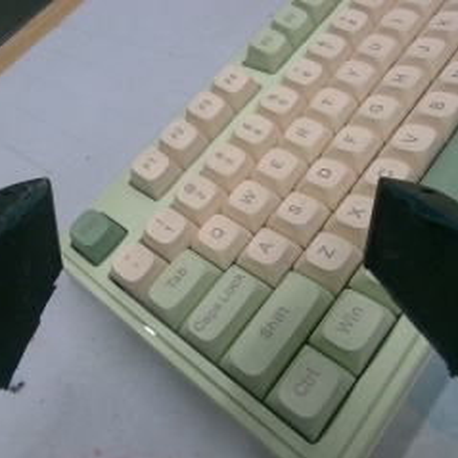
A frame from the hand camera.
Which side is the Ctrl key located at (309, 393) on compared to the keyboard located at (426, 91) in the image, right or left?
left
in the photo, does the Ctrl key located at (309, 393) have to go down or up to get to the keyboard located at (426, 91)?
up
